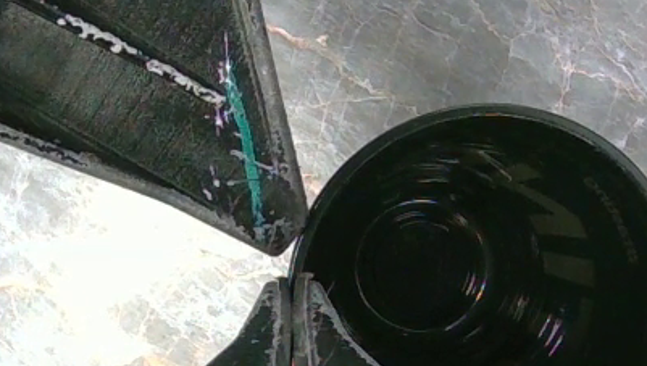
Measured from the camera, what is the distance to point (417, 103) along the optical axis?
0.283 meters

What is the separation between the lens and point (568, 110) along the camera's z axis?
0.274 m

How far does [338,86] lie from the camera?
0.289m

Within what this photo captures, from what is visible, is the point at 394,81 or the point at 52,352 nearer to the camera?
the point at 394,81

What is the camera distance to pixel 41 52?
123 mm

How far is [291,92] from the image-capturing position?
0.958ft

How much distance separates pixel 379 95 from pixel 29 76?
0.586ft

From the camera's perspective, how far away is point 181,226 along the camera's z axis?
0.298 metres

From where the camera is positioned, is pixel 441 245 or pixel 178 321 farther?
pixel 178 321

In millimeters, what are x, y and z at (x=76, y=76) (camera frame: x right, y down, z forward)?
(-45, -19, 126)

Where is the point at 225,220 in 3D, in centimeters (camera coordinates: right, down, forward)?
(-2.1, 0.8, 14.4)

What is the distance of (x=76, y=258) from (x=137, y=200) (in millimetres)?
39

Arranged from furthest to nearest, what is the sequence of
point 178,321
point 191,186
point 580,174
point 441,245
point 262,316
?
point 178,321 → point 441,245 → point 580,174 → point 191,186 → point 262,316

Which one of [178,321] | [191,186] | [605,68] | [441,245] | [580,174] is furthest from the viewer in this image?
[178,321]

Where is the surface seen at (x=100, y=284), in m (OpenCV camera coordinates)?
(-0.099, 0.045, 0.304)

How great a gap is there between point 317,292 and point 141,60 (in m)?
0.054

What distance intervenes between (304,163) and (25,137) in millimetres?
174

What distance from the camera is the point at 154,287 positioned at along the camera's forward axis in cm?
30.0

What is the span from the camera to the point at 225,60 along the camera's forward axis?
131mm

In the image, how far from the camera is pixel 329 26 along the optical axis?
290mm

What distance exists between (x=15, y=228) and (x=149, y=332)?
0.079 meters
